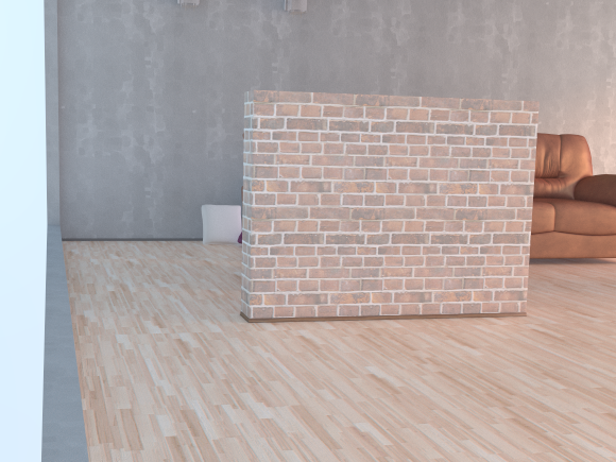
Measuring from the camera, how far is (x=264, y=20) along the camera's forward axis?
791 cm

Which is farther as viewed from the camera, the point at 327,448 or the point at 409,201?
the point at 409,201

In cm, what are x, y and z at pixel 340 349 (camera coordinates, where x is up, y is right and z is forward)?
(-48, 13, 381)

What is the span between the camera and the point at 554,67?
8645mm

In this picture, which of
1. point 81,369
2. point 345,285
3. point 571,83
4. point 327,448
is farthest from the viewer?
point 571,83

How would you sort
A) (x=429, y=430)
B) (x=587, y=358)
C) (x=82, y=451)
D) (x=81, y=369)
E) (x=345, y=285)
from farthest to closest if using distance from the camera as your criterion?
(x=345, y=285), (x=587, y=358), (x=81, y=369), (x=429, y=430), (x=82, y=451)

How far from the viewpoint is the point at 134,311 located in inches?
179

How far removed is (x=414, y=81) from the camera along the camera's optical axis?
8.31 m

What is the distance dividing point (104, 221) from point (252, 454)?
5.49 m

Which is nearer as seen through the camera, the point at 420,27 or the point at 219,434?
the point at 219,434

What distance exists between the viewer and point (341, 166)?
439 centimetres

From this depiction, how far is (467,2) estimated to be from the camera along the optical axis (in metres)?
8.37

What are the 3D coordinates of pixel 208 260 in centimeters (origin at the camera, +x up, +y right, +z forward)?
(-21, -70, 660)

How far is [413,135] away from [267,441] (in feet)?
7.28

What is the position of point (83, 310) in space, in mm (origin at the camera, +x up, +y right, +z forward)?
(-386, -1089, 4531)

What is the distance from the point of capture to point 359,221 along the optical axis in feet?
14.5

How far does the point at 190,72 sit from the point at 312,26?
111 centimetres

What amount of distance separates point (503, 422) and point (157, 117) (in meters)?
5.44

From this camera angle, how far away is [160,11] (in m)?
7.68

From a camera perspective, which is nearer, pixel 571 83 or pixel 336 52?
pixel 336 52

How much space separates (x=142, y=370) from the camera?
133 inches

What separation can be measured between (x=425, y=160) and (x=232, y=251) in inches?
118

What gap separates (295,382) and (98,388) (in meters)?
0.67
